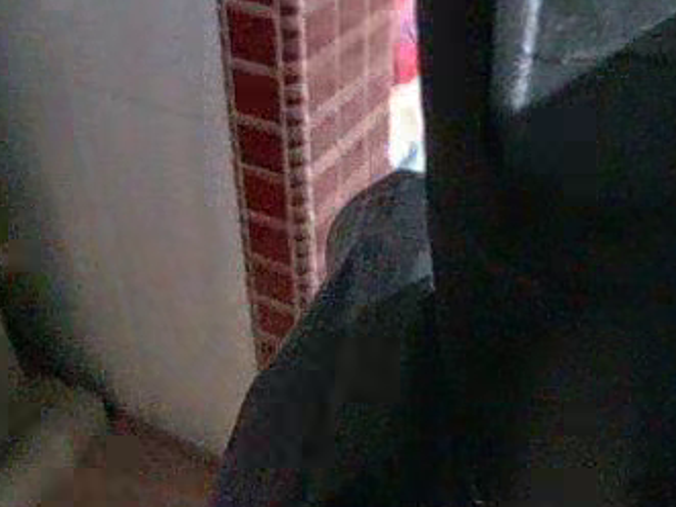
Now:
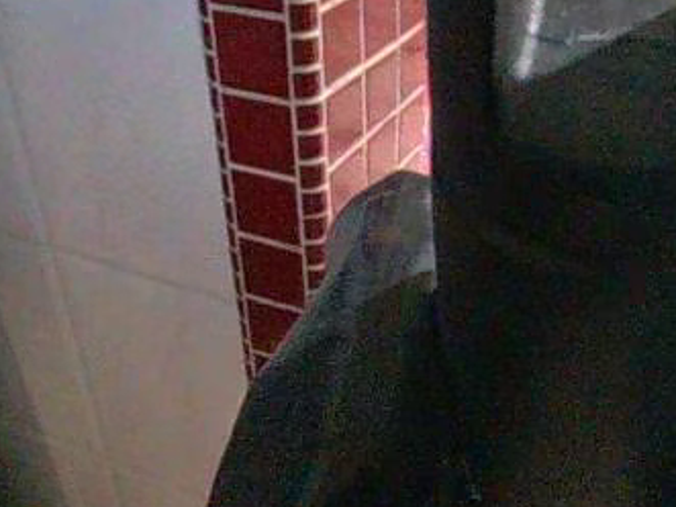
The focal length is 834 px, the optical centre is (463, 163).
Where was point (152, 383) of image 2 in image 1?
[159, 206]
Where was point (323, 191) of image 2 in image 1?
[296, 31]
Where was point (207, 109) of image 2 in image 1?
out of view
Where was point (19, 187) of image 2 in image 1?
[54, 29]
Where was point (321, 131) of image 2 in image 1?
out of view
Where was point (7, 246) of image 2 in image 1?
[42, 83]
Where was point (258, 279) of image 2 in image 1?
[244, 107]
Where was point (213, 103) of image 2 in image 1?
out of view
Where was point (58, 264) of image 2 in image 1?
[84, 99]
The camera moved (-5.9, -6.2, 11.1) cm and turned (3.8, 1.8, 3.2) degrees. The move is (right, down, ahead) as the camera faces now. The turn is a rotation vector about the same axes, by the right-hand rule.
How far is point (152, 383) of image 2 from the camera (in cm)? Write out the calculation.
In image 1: (159, 206)
Lens distortion: small
With the camera's turn undone = (159, 206) rotated by (-3.8, -1.8, -3.2) degrees = (131, 281)
Disparity in y = 281 - 383 = -102 px
Pixels from centre = 281 - 163 = 118 px
Depth = (focal length × move down - pixels from centre × move ahead) / disparity = (834 × (-6.2) - 118 × 11.1) / (-102) = (-5170.8 - 1309.8) / (-102) = -6480.6 / (-102) = 63.5 cm
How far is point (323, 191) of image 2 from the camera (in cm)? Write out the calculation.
In image 1: (296, 31)
Lens distortion: small
With the camera's turn undone = (296, 31) rotated by (-3.8, -1.8, -3.2) degrees = (264, 97)
Disparity in y = 97 - 191 = -94 px
Pixels from centre = 97 - 163 = -66 px
Depth = (focal length × move down - pixels from centre × move ahead) / disparity = (834 × (-6.2) - (-66) × 11.1) / (-94) = (-5170.8 - (-732.6)) / (-94) = -4438.2 / (-94) = 47.2 cm
